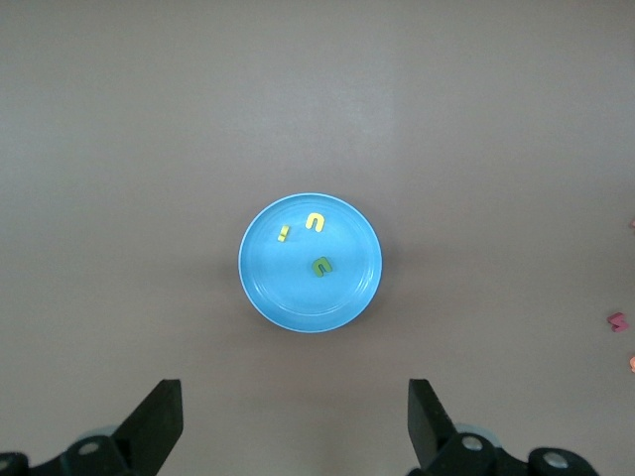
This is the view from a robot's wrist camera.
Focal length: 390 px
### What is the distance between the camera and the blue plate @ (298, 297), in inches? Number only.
21.9

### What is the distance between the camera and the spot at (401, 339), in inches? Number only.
22.6

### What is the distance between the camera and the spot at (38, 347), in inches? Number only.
22.7

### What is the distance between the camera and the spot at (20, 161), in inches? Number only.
20.9

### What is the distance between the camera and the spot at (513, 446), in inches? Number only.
23.8

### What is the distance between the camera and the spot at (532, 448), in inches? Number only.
23.8

